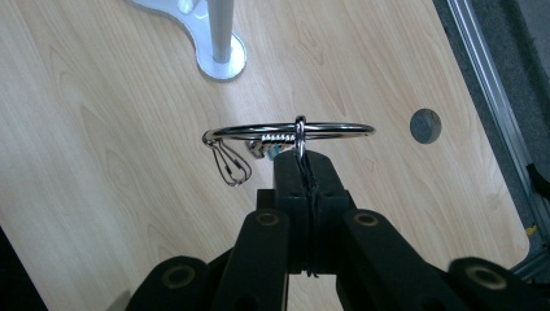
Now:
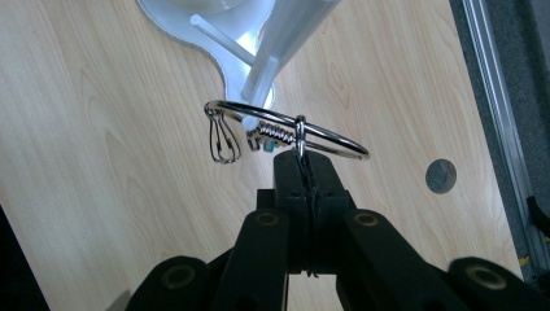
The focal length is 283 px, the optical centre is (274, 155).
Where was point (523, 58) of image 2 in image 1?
[505, 28]
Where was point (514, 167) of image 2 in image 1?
[510, 136]
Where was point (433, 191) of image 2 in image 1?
[420, 141]
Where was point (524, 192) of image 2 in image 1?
[523, 160]
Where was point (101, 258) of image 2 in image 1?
[86, 234]
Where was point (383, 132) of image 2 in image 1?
[361, 86]
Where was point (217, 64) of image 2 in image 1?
[185, 29]
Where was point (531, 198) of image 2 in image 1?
[530, 166]
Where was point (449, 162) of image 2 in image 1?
[432, 112]
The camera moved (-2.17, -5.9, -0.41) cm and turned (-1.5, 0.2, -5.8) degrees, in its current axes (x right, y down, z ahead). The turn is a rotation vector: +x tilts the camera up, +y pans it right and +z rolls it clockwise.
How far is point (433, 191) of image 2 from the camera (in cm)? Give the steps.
In image 1: (420, 141)
Lens distortion: small
With the camera's turn undone = (420, 141) rotated by (1.5, -0.2, 5.8) degrees = (420, 148)
Shift in y = 148 - 191 = -43 px
Pixels from centre = 148 - 155 = -7 px
Depth = (focal length * move down - pixels from centre * move ahead) / shift = (283 * (-5.9) - (-7) * (-0.41)) / (-43) = (-1669.7 - 2.87) / (-43) = -1672.57 / (-43) = 38.9 cm
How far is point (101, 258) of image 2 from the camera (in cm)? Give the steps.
In image 1: (86, 234)
Lens distortion: small
With the camera's turn undone = (86, 234) rotated by (1.5, -0.2, 5.8) degrees = (79, 207)
Shift in y = 207 - 258 = -51 px
Pixels from centre = 207 - 155 = 52 px
Depth = (focal length * move down - pixels from centre * move ahead) / shift = (283 * (-5.9) - 52 * (-0.41)) / (-51) = (-1669.7 - (-21.32)) / (-51) = -1648.38 / (-51) = 32.3 cm
